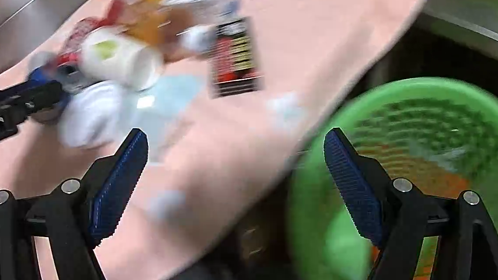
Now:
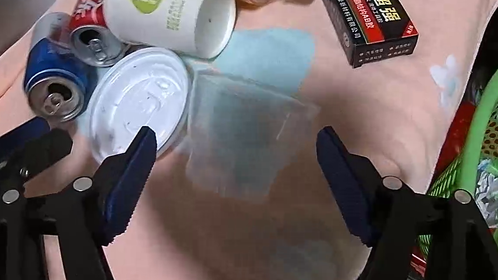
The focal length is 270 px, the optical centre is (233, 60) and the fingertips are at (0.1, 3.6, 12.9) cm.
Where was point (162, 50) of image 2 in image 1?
[111, 84]
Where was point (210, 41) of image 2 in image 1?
[140, 81]
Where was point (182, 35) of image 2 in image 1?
[124, 75]
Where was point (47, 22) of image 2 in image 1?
[41, 57]
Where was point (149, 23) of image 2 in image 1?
[105, 66]
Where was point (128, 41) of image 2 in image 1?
[93, 77]
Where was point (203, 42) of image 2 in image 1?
[136, 81]
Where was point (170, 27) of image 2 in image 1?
[117, 70]
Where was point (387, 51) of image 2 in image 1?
[236, 88]
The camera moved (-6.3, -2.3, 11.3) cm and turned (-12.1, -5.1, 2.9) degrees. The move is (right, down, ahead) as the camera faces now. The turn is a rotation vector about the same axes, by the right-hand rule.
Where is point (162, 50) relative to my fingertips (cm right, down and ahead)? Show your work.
In image 1: (111, 84)
Lens distortion: too large to triangulate
Estimated depth ≈ 19.3 cm
Right of the camera ≈ -5.2 cm
Down from the camera ≈ -0.8 cm
Offset = (right, down, depth) − fingertips = (-5.2, -0.8, 19.3) − (0.1, 3.6, 12.9) = (-5.3, -4.4, 6.4) cm
Between the fingers? no
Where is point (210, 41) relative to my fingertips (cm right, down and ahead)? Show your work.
In image 1: (140, 81)
Lens distortion: too large to triangulate
Estimated depth ≈ 19.1 cm
Right of the camera = (x − centre x) × depth ÷ focal length = (210 − 233) × 19.1 ÷ 270 = -1.6 cm
Down from the camera = (y − centre y) × depth ÷ focal length = (41 − 60) × 19.1 ÷ 270 = -1.3 cm
Offset = (right, down, depth) − fingertips = (-1.6, -1.3, 19.1) − (0.1, 3.6, 12.9) = (-1.7, -4.9, 6.2) cm
Between the fingers? no
